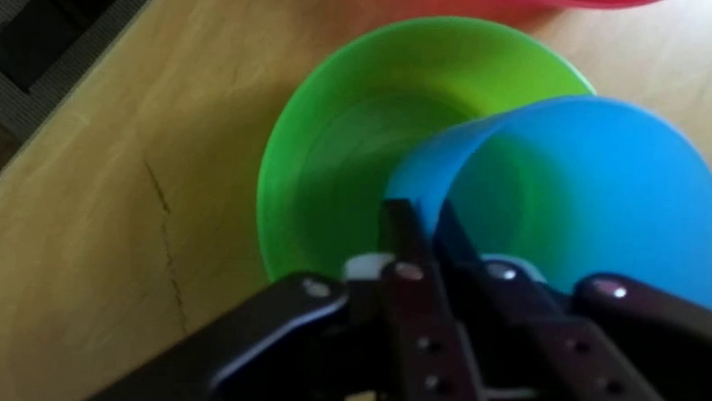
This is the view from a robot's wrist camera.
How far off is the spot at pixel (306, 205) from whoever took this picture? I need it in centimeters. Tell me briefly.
Looks like 24.3 centimeters.

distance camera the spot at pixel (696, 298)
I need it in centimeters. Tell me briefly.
The spot at pixel (696, 298) sits about 17.8 centimeters away.

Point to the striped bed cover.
I don't see the striped bed cover anywhere in the frame.

